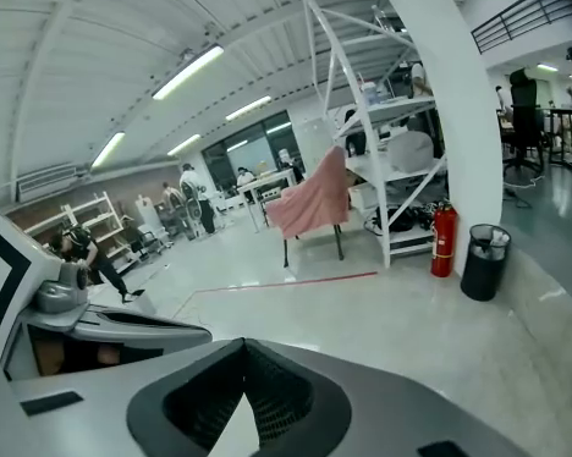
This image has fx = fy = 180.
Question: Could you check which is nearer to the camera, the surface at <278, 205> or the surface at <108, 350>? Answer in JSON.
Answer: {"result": "surface at <108, 350>"}

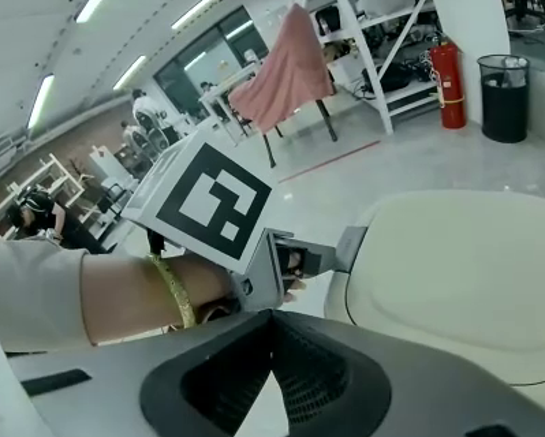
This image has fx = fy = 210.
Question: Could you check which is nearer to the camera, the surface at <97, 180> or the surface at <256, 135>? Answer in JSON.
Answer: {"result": "surface at <256, 135>"}

